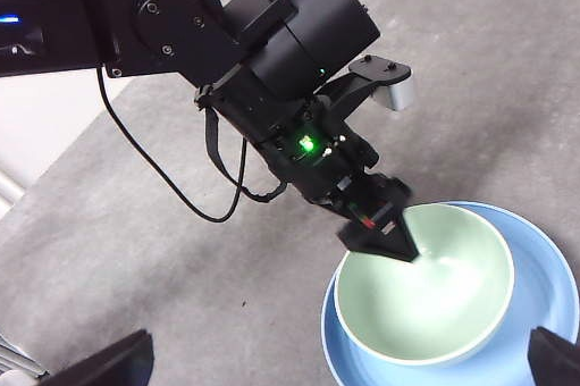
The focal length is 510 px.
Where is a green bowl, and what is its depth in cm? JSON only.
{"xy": [426, 311], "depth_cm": 41.4}
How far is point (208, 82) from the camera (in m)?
0.296
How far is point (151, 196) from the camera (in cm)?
65.7
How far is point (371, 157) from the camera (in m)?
0.350
